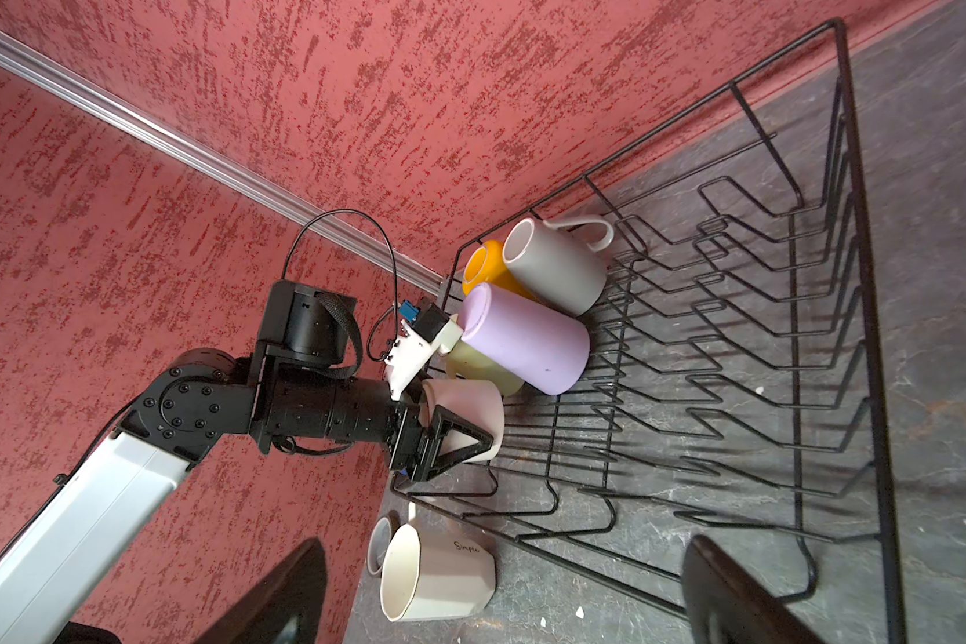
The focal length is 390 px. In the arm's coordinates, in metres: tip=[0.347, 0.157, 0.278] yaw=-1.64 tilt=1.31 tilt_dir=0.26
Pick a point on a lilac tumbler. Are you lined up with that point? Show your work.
Lilac tumbler: pixel (521, 341)
Where the gripper would land if lowered vertically: (850, 626)
Offset right in the image ≈ -0.133 m
Offset up in the image ≈ 0.221 m
Image right, in the arm's axes = (cos(yaw), sin(yaw)) = (cos(-1.64), sin(-1.64)) = (-0.069, -0.998)
Image up, in the arm's axes = (-sin(yaw), cos(yaw)) = (0.998, -0.069)
Move = offset right · image right + offset up · image up = -0.133 · (-0.069, -0.998) + 0.221 · (0.998, -0.069) = (0.230, 0.117) m
Goal = tip + move = (0.347, 0.157) + (0.230, 0.117) = (0.577, 0.274) m
Distance to move = √(0.230² + 0.117²) = 0.258 m
Lined up (within 0.02 m)? 0.258 ≥ 0.02, so no
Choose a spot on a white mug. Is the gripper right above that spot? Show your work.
White mug: pixel (472, 403)
Where the gripper would land if lowered vertically: (850, 626)
Offset right in the image ≈ -0.210 m
Offset up in the image ≈ 0.191 m
Image right, in the arm's axes = (cos(yaw), sin(yaw)) = (cos(-1.64), sin(-1.64)) = (-0.069, -0.998)
Image up, in the arm's axes = (-sin(yaw), cos(yaw)) = (0.998, -0.069)
Move = offset right · image right + offset up · image up = -0.210 · (-0.069, -0.998) + 0.191 · (0.998, -0.069) = (0.205, 0.196) m
Goal = tip + move = (0.347, 0.157) + (0.205, 0.196) = (0.552, 0.353) m
Distance to move = √(0.205² + 0.196²) = 0.284 m
Lined up (within 0.02 m)? 0.284 ≥ 0.02, so no
